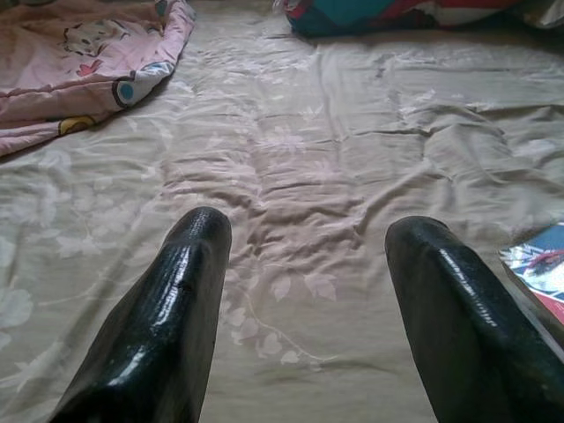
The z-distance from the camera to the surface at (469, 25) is 96.5 cm.
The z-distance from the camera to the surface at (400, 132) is 61.2 cm.
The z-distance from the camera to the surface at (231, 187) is 50.8 cm.
